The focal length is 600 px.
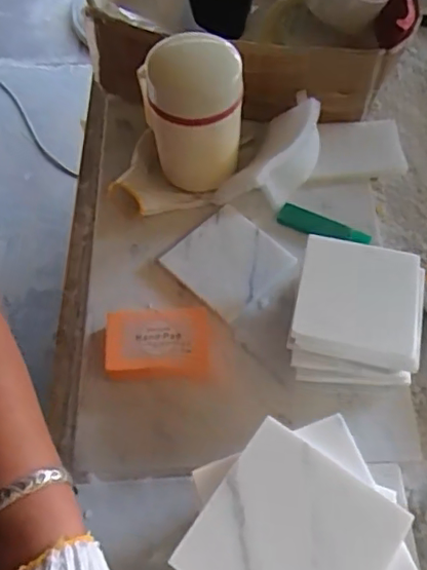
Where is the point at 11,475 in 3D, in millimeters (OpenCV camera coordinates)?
(-109, 103, 332)

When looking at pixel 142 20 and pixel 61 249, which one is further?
pixel 61 249

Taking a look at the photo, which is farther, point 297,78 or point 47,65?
point 47,65

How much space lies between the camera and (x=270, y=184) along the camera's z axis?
61.3cm

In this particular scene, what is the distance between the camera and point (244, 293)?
59.7cm

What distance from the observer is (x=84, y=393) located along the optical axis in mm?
558

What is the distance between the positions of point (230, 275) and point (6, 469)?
322 mm

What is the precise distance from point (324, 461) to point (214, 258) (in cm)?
29.8

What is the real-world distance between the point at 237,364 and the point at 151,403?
88 mm

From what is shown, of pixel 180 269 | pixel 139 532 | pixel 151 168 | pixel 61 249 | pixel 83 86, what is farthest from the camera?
pixel 83 86

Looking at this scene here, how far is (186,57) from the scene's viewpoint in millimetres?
569

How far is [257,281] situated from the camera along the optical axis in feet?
1.979

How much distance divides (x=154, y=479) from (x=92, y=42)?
471 millimetres

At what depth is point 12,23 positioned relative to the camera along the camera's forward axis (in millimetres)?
1702

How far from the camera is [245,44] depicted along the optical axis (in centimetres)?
61.3

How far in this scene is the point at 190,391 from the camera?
0.556 m

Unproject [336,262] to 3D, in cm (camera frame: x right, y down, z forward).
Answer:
(10.9, -2.0, 52.9)

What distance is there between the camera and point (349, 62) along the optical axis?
2.037ft

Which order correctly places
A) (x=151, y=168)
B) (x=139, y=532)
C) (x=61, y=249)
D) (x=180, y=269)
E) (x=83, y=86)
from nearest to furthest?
(x=139, y=532), (x=180, y=269), (x=151, y=168), (x=61, y=249), (x=83, y=86)

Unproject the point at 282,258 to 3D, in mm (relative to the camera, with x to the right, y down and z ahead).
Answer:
(71, -28, 615)

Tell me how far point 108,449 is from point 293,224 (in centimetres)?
29.4

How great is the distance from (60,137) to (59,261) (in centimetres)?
41.1

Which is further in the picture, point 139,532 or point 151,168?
point 151,168
